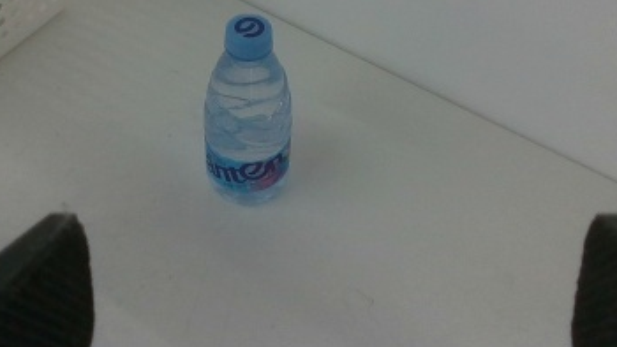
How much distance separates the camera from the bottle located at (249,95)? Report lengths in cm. 53.9 centimeters
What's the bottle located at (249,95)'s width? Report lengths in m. 0.061 meters
